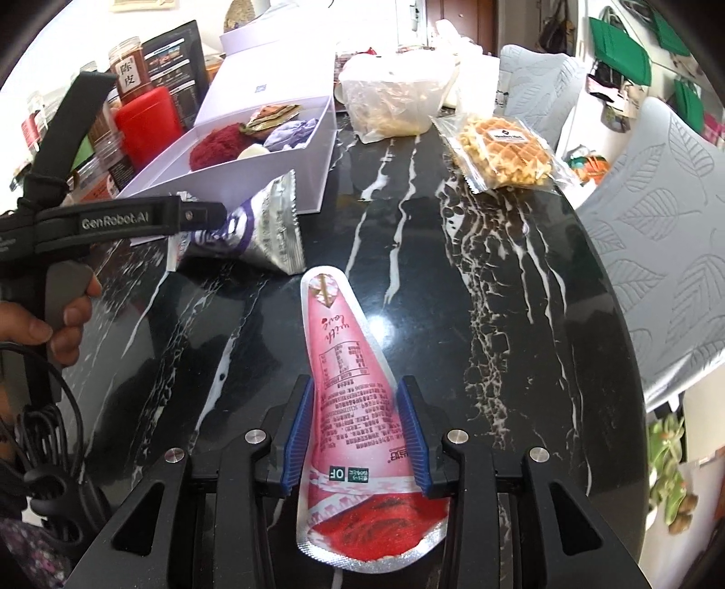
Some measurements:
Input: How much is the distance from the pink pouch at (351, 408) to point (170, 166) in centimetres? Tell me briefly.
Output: Around 37.8 centimeters.
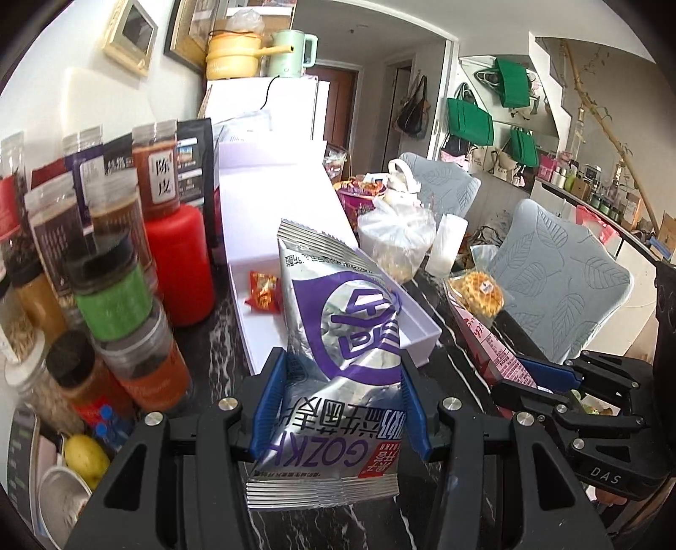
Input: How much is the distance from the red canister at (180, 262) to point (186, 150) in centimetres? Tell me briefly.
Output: Around 19.2 centimeters.
